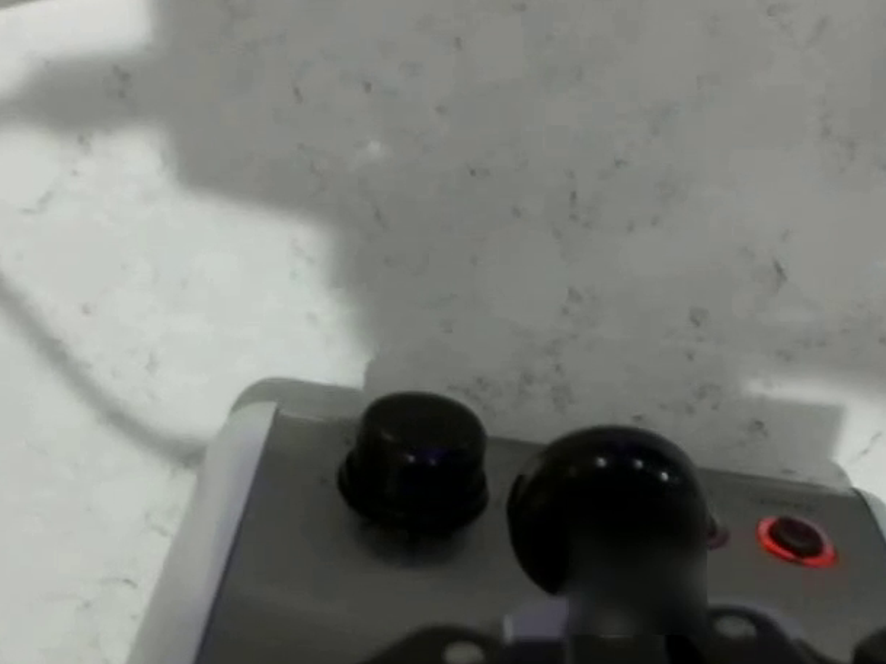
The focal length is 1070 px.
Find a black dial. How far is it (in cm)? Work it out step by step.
Location: (419, 465)
Opposite edges: (355, 440), (487, 491)
Apparent size = sqrt((487 - 355)^2 + (491 - 440)^2) = 142 px
Real size: about 2.7 cm
Depth = focal length * real size / apparent size = 1070 * 2.7 / 142 = 20.3 cm
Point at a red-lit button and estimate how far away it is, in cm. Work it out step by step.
Location: (797, 540)
Opposite edges: (755, 530), (836, 550)
Apparent size = sqrt((836 - 755)^2 + (550 - 530)^2) = 83 px
Real size: about 1.6 cm
Depth = focal length * real size / apparent size = 1070 * 1.6 / 83 = 20.6 cm
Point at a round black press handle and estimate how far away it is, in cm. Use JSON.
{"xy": [610, 484], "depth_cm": 16.8}
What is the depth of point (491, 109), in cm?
21.8
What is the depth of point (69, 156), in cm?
22.9
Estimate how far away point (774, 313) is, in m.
0.240
